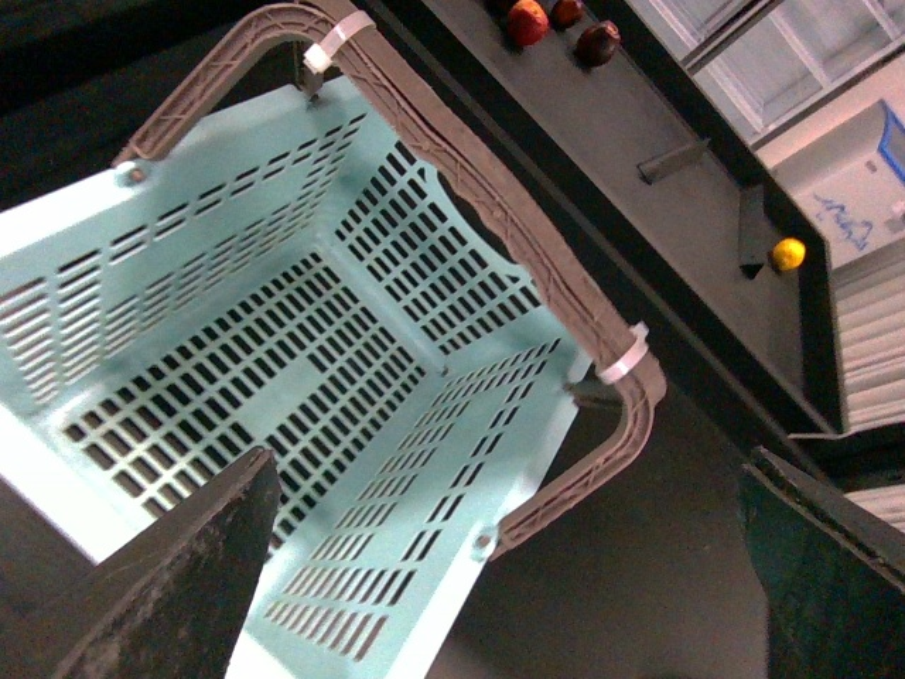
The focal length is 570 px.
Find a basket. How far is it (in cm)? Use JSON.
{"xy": [277, 286], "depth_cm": 53.1}
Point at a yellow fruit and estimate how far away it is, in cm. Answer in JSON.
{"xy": [789, 251], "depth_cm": 132.2}
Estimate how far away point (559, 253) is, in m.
0.280
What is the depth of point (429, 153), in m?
0.264
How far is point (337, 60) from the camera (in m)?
0.253
